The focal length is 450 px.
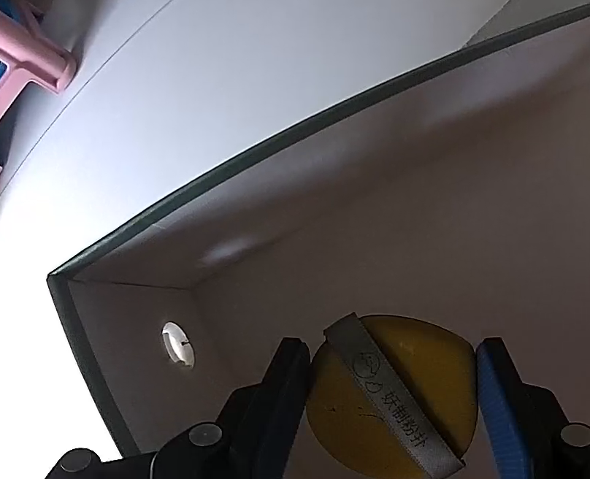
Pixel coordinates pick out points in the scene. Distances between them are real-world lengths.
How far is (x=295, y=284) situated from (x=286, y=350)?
0.261 ft

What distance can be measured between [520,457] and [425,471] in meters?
0.039

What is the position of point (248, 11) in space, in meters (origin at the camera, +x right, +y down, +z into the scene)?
(-0.113, -0.460, 0.837)

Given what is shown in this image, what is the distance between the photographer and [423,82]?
105 mm

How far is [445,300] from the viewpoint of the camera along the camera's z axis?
0.177 metres

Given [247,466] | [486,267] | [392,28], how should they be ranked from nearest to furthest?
[247,466] → [486,267] → [392,28]

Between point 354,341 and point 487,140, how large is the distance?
12.2 cm

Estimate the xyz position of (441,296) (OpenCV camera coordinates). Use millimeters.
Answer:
(60, 24, 178)

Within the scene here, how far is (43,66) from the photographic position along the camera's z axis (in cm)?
82.0

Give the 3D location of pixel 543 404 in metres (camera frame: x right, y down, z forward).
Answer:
(0.050, 0.035, 0.078)

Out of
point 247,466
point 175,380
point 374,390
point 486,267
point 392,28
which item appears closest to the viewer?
point 247,466

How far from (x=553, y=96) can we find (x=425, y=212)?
82mm

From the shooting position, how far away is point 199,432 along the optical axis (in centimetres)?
8.2

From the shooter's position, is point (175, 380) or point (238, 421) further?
point (175, 380)

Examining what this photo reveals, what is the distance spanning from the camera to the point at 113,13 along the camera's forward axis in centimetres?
90.9

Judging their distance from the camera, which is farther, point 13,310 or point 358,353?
point 13,310

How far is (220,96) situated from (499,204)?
28.60 inches

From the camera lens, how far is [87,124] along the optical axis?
2.856 feet

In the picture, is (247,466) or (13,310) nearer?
(247,466)

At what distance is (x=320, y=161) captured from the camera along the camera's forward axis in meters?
0.128

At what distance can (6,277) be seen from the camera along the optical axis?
0.870m

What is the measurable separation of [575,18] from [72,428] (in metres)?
1.006

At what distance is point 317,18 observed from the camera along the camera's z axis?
806 mm
